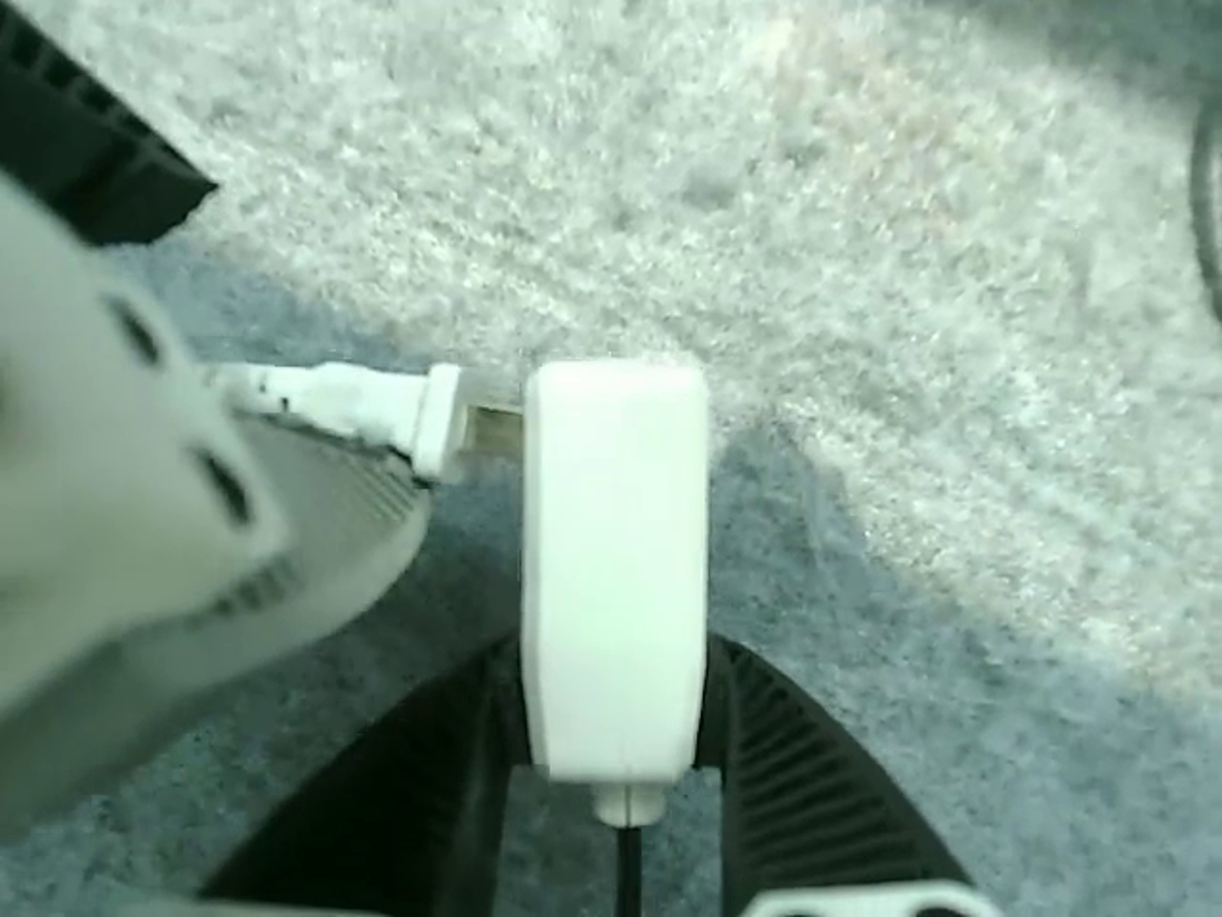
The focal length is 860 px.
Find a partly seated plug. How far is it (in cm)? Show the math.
Pixel: (617, 428)
Endpoints: (612, 824), (617, 362)
Size in pixels = sqrt((617 - 612)**2 + (824 - 362)**2) = 462 px
Actual size ~ 5.7 cm
Depth = focal length * actual size / size in pixels = 860 * 5.7 / 462 = 10.6 cm
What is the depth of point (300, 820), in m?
0.080
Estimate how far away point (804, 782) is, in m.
0.090
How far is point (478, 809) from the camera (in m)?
0.086
